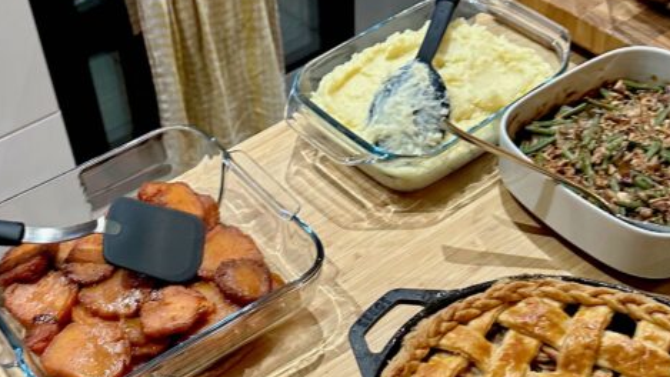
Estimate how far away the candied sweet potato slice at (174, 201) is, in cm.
105.2
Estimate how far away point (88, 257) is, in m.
0.996
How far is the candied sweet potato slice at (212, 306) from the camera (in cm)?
96.9
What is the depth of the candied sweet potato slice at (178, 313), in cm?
94.6
